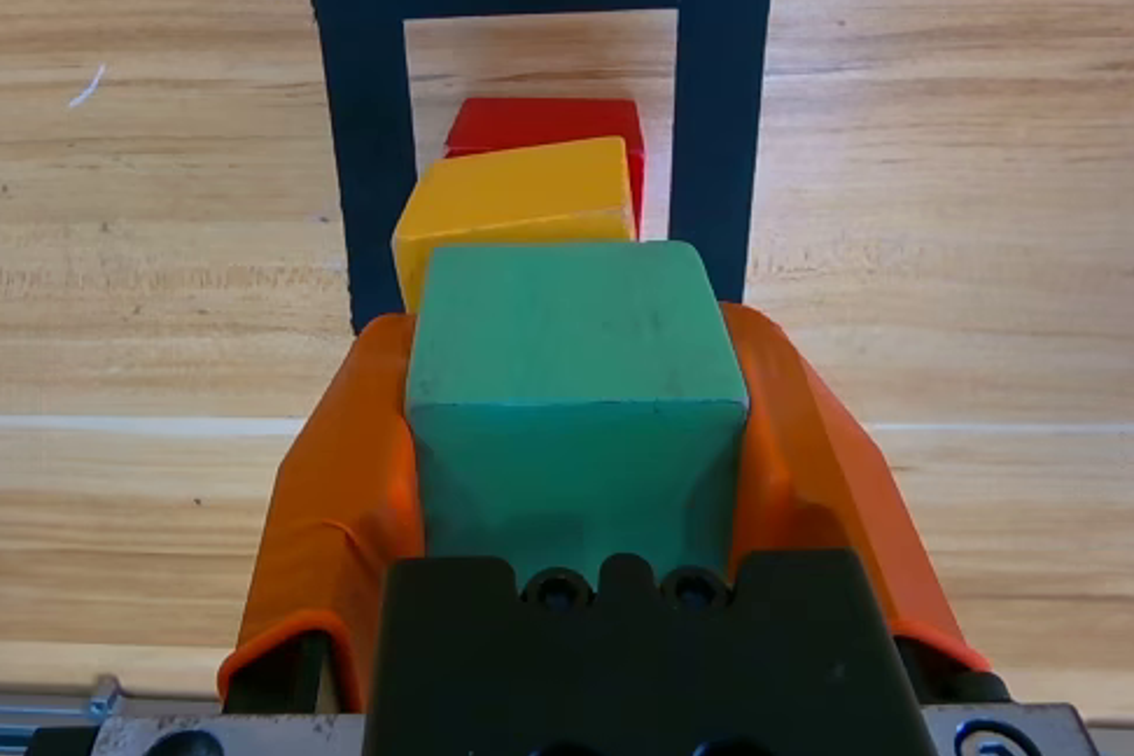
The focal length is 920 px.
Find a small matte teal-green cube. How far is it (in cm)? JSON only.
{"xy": [572, 402], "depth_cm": 11.0}
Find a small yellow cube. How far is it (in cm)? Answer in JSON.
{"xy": [514, 208], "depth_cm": 14.8}
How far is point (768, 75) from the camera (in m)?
0.210
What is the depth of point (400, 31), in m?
0.211
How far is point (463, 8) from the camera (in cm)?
20.8
